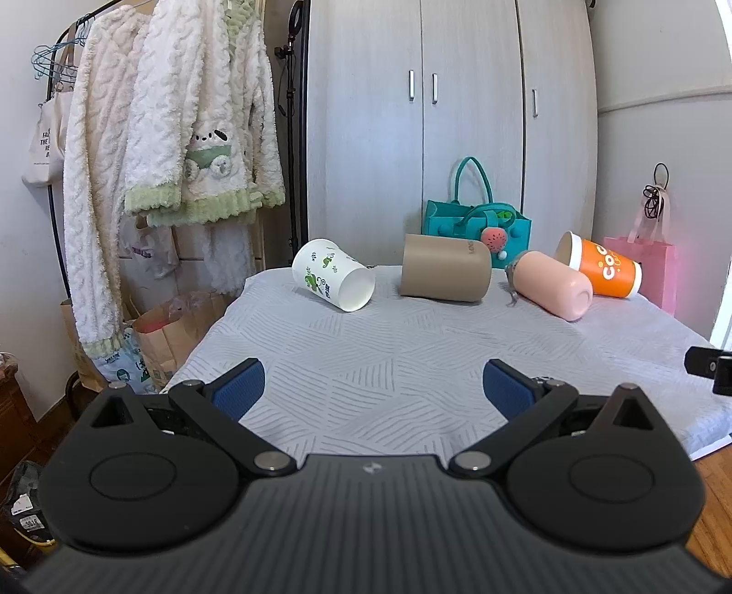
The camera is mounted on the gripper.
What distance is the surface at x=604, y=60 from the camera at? 83.8 cm.
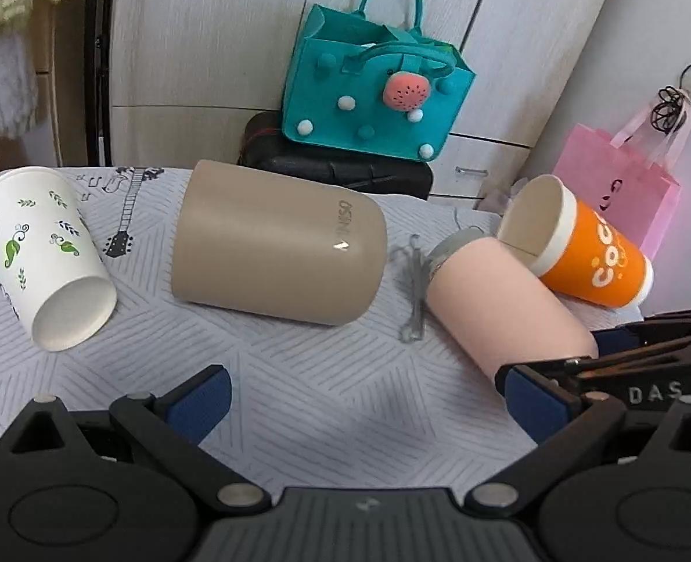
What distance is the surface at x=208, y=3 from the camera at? 61.4 cm.
